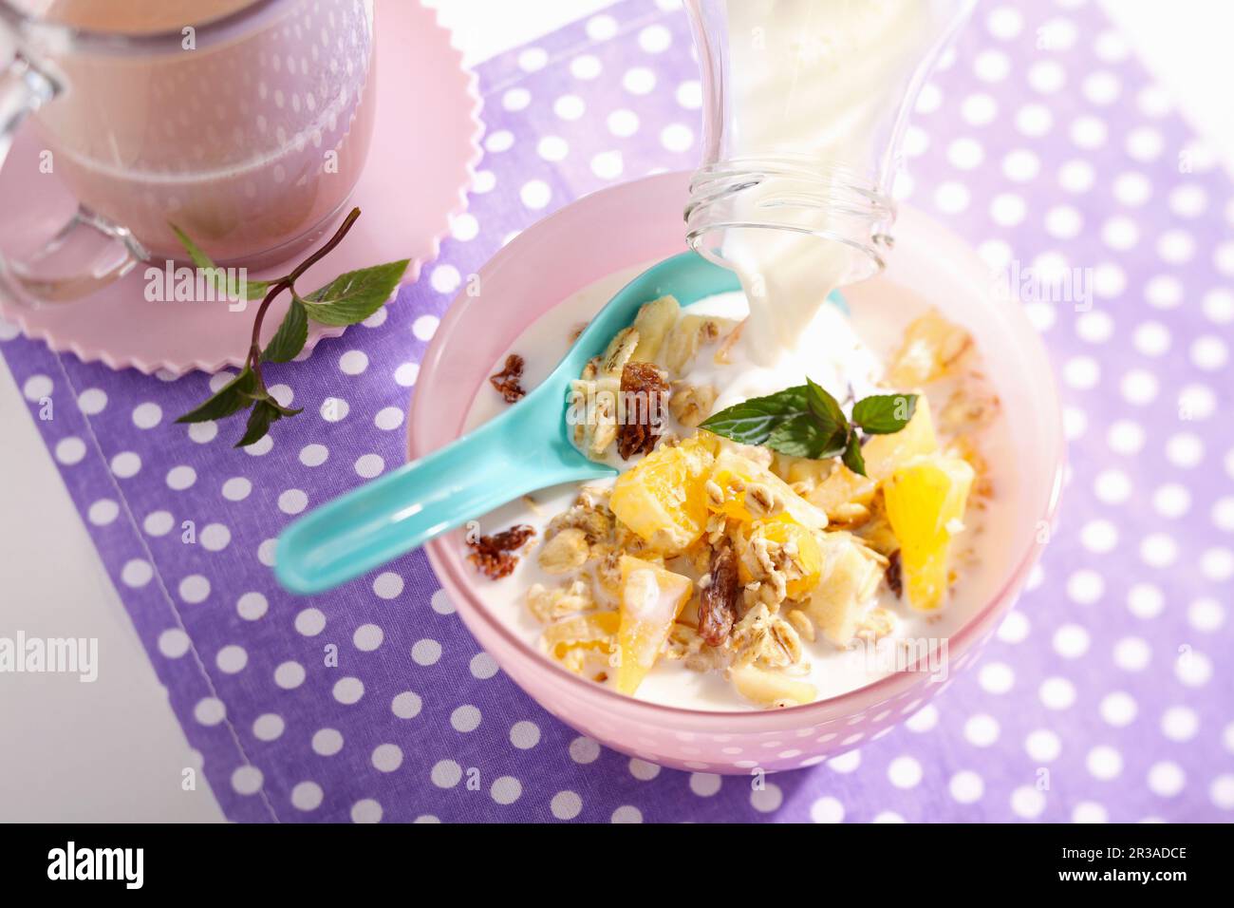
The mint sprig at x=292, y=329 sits 16.6 in from the camera.
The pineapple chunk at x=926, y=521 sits 15.7 in from the camera.
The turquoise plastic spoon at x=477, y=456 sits 15.6 in from the camera.
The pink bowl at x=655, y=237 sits 17.5 in from the camera.
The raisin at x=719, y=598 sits 15.3 in from the camera.
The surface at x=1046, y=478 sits 15.9 in from the camera.
